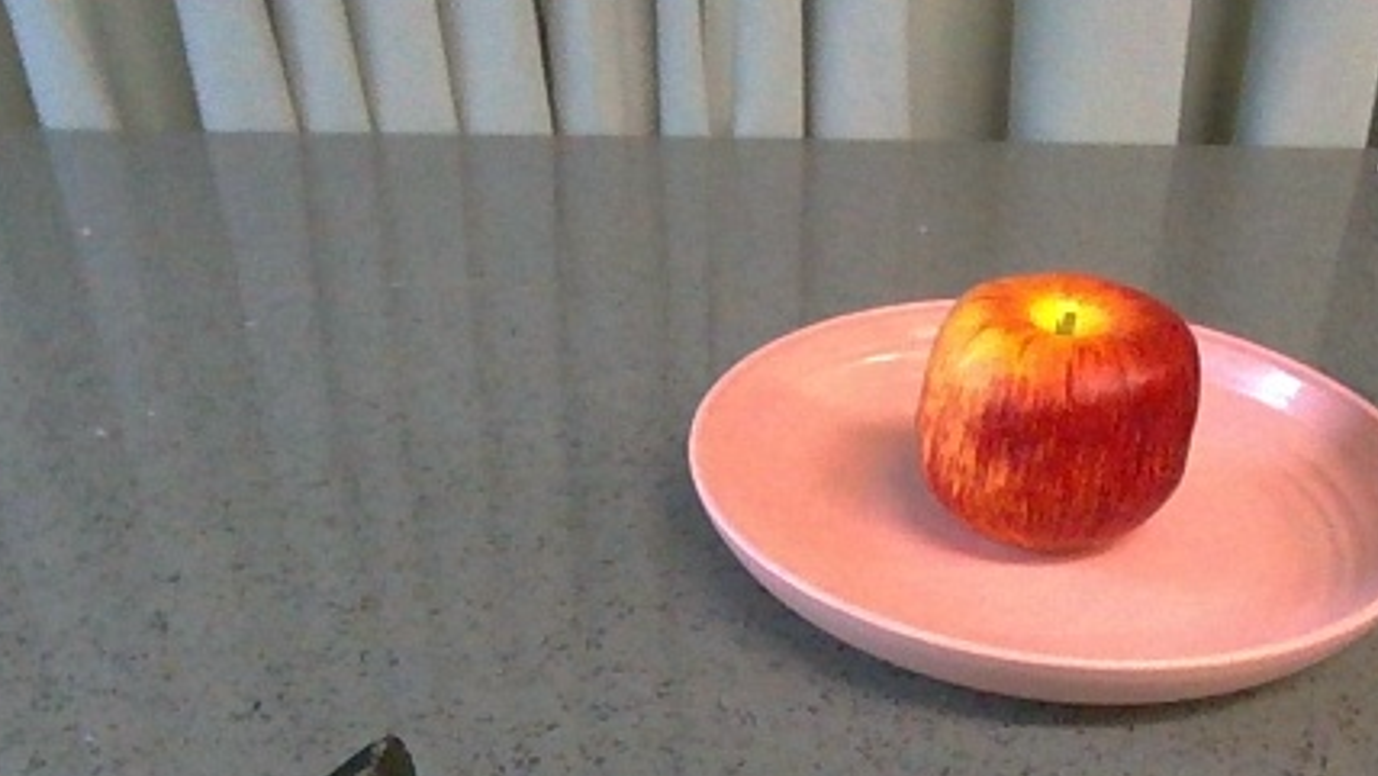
the apple breadth: 6.7 cm
